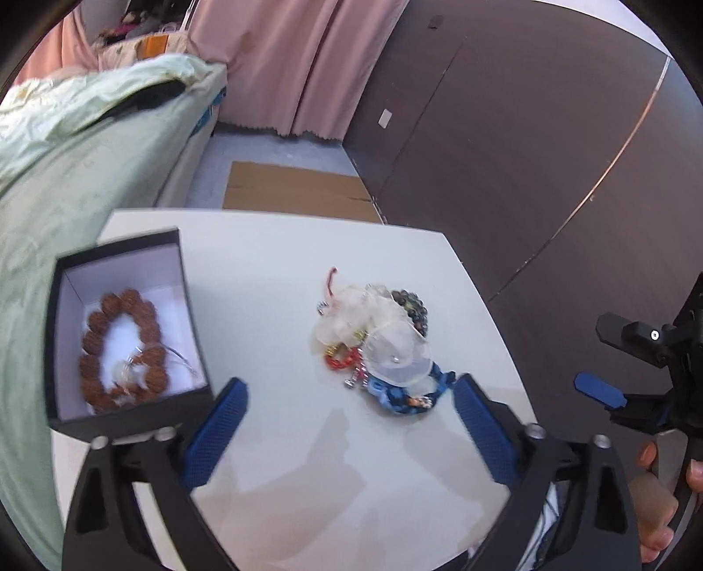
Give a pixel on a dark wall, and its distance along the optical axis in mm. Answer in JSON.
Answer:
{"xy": [527, 154], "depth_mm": 527}

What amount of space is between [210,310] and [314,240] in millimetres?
136

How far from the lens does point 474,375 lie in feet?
0.813

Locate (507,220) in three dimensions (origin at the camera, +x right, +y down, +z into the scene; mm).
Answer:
(423, -218, 623)

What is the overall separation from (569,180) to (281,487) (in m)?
0.749

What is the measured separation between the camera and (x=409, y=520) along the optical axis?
145 mm

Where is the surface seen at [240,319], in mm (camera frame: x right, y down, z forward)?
(-88, 15, 200)

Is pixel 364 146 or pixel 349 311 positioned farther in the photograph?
pixel 364 146

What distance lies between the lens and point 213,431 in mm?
72

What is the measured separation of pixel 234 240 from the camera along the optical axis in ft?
0.801

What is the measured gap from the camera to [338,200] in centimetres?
117.8

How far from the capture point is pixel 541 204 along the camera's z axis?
0.519 m

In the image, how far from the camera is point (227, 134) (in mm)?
1277

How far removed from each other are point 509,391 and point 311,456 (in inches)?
8.68

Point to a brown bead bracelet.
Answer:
[119,352]

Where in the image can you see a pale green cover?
(66,176)

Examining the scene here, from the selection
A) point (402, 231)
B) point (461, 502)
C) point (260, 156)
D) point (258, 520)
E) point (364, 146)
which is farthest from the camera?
point (364, 146)

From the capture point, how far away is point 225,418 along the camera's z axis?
0.265 ft

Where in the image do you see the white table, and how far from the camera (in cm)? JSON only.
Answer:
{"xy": [273, 272], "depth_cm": 23.8}

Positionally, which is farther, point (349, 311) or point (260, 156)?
point (260, 156)

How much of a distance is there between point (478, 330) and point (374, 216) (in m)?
1.008
